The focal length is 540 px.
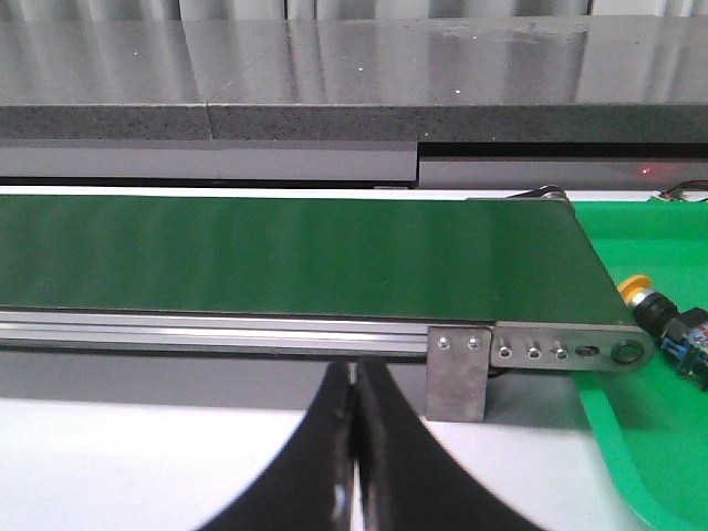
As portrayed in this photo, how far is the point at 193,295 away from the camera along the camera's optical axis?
31.2 cm

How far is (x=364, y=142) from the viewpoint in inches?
22.84

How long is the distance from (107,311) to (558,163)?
1.536 feet

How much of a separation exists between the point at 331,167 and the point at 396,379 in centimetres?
32.4

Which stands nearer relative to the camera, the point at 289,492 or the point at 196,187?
the point at 289,492

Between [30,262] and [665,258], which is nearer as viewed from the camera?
[30,262]

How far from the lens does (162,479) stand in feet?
0.950

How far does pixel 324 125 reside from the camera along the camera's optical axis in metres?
0.564

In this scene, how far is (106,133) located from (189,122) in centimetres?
9.5

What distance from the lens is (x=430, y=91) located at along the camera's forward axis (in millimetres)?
591

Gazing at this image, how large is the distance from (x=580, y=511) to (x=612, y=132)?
1.293ft

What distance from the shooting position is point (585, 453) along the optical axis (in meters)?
0.300

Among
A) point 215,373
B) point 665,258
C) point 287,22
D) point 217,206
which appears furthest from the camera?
point 287,22

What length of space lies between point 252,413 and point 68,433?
10.6cm

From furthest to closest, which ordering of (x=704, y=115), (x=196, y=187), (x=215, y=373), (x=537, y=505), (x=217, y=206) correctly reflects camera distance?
1. (x=196, y=187)
2. (x=704, y=115)
3. (x=217, y=206)
4. (x=215, y=373)
5. (x=537, y=505)

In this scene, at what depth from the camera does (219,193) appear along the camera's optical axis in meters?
0.608

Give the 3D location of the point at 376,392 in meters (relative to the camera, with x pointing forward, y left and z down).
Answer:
(0.096, -0.005, 0.024)

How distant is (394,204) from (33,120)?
0.428m

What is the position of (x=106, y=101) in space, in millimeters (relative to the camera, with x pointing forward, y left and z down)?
(584, 259, -161)

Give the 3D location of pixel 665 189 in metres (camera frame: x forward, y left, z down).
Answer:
(0.586, -0.335, -0.067)

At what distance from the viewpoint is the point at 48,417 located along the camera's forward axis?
1.080 feet

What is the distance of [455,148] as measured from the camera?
0.590 meters

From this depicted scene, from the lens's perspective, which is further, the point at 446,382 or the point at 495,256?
the point at 495,256
